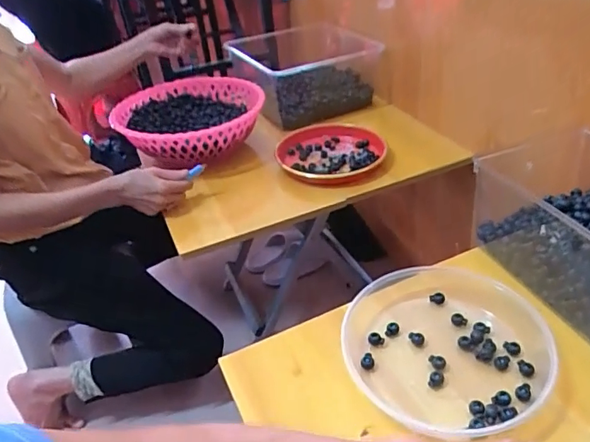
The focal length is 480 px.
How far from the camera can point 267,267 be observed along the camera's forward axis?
1.497m

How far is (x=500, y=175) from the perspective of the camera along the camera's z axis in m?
0.693

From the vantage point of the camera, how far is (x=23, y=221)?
804 millimetres

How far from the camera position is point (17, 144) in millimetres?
857

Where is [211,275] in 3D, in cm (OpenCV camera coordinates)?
(-24.7, 16.2, 144.7)

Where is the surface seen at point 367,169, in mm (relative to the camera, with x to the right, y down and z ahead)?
(139, -98, 905)

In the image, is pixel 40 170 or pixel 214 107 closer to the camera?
pixel 40 170

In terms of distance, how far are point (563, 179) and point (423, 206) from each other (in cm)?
52.4

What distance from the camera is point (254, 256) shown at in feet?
4.945

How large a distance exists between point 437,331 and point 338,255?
824 mm

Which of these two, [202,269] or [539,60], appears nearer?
[539,60]

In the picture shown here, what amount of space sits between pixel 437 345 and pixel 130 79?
65.27 inches

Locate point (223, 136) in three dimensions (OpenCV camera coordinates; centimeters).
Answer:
(-13.6, -16.3, 93.3)

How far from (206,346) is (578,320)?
74.4 cm

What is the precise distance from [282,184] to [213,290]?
2.068 feet

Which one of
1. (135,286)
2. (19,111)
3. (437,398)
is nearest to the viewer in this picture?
(437,398)

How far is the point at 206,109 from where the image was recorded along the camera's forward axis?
3.540 ft

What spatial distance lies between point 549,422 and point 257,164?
0.698 m

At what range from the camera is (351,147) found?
1.004 meters

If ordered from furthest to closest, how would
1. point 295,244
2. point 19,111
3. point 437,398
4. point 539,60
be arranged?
point 295,244, point 539,60, point 19,111, point 437,398

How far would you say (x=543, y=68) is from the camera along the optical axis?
1168mm

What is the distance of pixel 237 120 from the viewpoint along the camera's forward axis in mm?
918

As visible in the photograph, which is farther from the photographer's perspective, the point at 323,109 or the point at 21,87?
the point at 323,109
